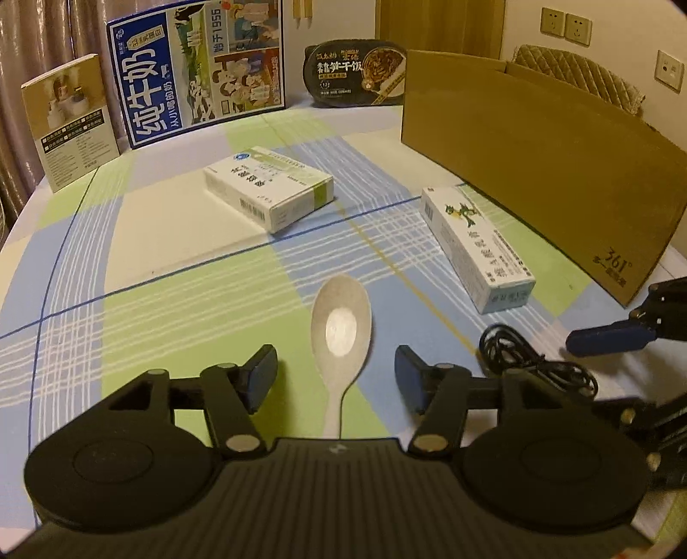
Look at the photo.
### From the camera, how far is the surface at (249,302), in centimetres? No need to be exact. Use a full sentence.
Along the camera's viewing axis, the surface at (249,302) is 21 cm out.

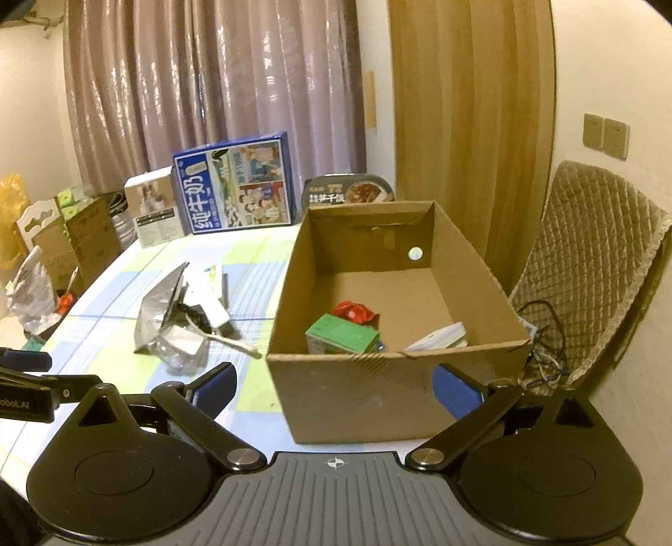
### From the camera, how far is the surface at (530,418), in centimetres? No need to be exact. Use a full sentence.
Along the camera's viewing axis, the surface at (530,418) is 7 cm out.

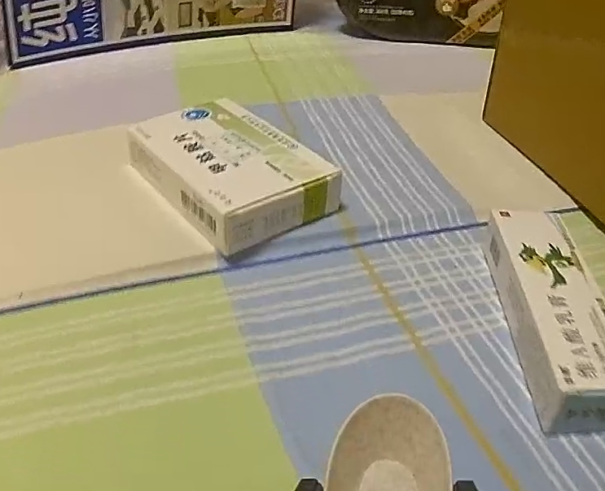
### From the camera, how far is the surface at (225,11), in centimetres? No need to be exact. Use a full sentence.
Along the camera's viewing axis, the surface at (225,11) is 56 cm out.

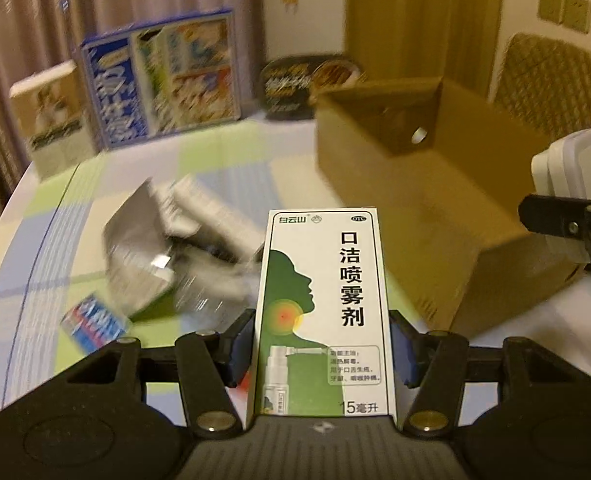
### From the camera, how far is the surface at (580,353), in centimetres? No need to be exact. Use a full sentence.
Along the camera's viewing axis, the surface at (580,353) is 27 cm out.

